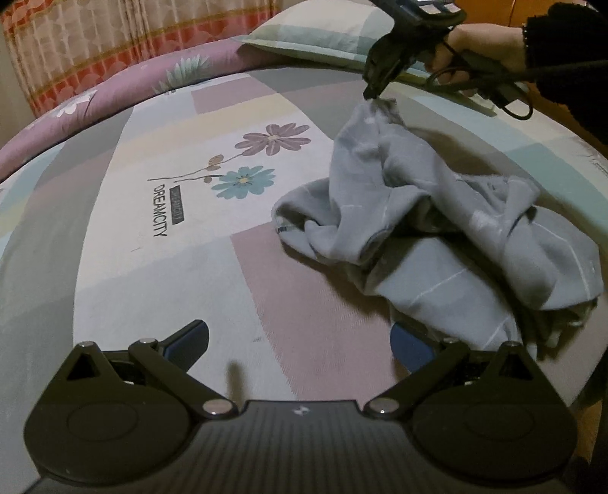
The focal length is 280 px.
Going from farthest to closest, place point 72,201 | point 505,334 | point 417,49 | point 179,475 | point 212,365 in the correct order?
point 72,201 > point 417,49 > point 212,365 > point 505,334 > point 179,475

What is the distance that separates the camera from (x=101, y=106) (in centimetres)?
58.4

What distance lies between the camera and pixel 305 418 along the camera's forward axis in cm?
5.6

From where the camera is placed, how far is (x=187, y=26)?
5.074ft

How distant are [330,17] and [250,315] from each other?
77.1cm

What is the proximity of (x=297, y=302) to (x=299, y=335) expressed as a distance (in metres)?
0.026

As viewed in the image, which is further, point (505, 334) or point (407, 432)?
point (505, 334)

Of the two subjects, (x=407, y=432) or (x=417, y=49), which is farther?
(x=417, y=49)

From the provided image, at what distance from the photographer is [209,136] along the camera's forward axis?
405 millimetres

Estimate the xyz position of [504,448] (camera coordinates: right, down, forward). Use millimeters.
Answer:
(41, 39, 36)

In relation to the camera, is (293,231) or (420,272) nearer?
(420,272)

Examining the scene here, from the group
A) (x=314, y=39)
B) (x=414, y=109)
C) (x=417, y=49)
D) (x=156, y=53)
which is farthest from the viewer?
(x=156, y=53)

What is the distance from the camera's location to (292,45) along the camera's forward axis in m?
0.615

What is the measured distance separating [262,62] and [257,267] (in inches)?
30.26

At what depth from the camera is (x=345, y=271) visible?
206 mm

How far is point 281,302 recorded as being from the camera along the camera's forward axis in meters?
0.204

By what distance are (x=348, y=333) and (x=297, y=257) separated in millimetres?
78

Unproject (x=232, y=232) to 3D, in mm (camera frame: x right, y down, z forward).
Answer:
(-64, -21, 256)

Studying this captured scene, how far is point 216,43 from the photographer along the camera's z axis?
2.286ft

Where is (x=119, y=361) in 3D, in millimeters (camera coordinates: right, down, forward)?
(-64, 37, 79)

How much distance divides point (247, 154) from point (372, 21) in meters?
0.542

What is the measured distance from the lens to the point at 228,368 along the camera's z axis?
172mm

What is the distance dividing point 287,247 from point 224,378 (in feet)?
0.390
